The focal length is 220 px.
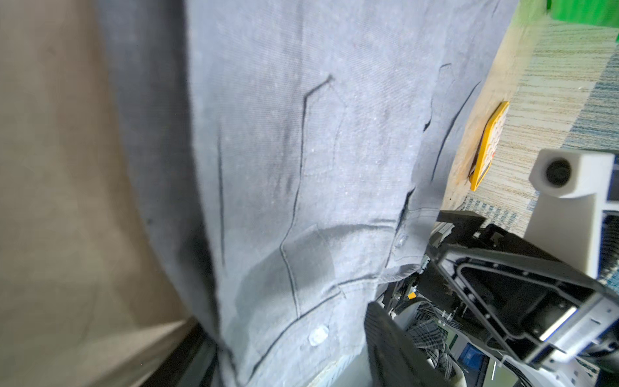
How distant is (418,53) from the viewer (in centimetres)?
9.8

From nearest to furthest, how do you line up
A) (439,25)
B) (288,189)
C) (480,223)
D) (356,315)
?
(288,189)
(439,25)
(356,315)
(480,223)

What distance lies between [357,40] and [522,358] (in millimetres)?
217

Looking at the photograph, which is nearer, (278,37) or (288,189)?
(278,37)

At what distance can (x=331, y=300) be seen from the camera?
12.1 centimetres

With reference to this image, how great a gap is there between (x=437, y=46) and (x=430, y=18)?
0.016 metres

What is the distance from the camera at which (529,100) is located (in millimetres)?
489

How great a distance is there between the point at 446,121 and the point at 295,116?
14.0cm

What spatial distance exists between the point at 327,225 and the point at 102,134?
0.266 feet

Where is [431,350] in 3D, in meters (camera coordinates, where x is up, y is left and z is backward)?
(-0.394, -0.324, -0.625)

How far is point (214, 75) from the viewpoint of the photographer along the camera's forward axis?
4.7 cm

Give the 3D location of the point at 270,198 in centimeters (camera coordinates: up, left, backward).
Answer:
(-0.1, 1.3, -7.2)

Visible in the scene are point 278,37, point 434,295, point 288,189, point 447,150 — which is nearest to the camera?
point 278,37

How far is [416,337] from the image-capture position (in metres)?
0.643

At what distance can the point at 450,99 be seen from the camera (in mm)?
152

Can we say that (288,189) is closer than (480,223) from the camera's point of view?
Yes

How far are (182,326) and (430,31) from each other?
0.491 feet

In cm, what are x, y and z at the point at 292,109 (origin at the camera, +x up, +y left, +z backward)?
(2.3, 0.5, -6.5)

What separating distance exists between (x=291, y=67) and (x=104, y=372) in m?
0.100

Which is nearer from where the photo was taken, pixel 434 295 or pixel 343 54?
pixel 343 54

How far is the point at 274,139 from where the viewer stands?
0.213 feet

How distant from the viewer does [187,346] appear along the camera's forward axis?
0.223 feet

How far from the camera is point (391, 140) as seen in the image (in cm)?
10.8
